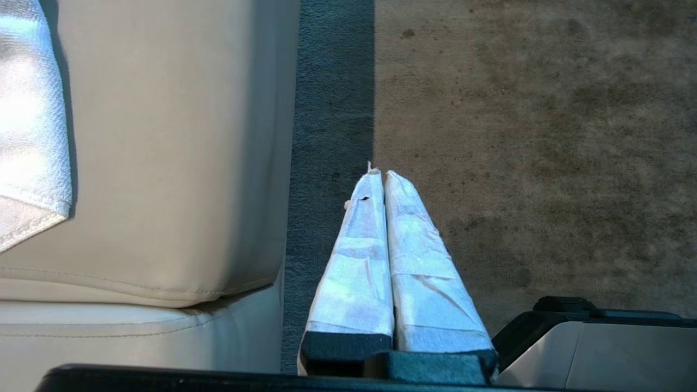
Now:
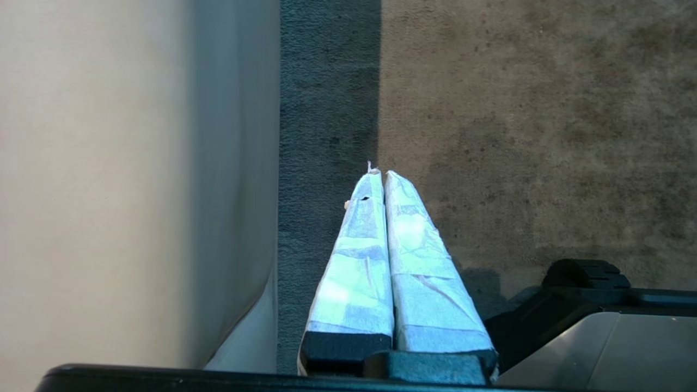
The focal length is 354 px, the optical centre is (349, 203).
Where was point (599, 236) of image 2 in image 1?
[573, 258]
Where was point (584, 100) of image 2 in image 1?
[544, 142]
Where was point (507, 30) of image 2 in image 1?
[476, 88]
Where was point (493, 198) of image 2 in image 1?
[475, 224]
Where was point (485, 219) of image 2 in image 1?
[470, 243]
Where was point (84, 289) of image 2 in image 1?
[167, 194]
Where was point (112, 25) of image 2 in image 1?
[209, 30]
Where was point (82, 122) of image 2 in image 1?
[183, 84]
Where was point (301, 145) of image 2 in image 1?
[306, 178]
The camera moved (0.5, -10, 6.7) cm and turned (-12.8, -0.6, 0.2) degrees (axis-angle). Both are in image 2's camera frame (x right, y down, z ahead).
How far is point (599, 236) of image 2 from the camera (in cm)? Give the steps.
Match in image 1: (573, 258)
Lens distortion: small
With the camera's turn undone = (573, 258) rotated by (12.8, 0.6, -0.2) degrees = (576, 178)
Shift in y = 178 − 236 = -58 px
Pixels from centre = 178 − 203 = -25 px
Depth = (focal length × move down − pixels from centre × move ahead) ÷ shift = (354 × (-10) − (-25) × 6.7) ÷ (-58) = (-3540 − (-167.5)) ÷ (-58) = -3372.5 ÷ (-58) = 58.1 cm
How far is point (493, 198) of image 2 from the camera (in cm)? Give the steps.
Match in image 1: (475, 224)
Lens distortion: small
With the camera's turn undone = (475, 224) rotated by (12.8, 0.6, -0.2) degrees = (481, 144)
Shift in y = 144 − 198 = -54 px
Pixels from centre = 144 − 203 = -59 px
Depth = (focal length × move down − pixels from centre × move ahead) ÷ shift = (354 × (-10) − (-59) × 6.7) ÷ (-54) = (-3540 − (-395.3)) ÷ (-54) = -3144.7 ÷ (-54) = 58.2 cm
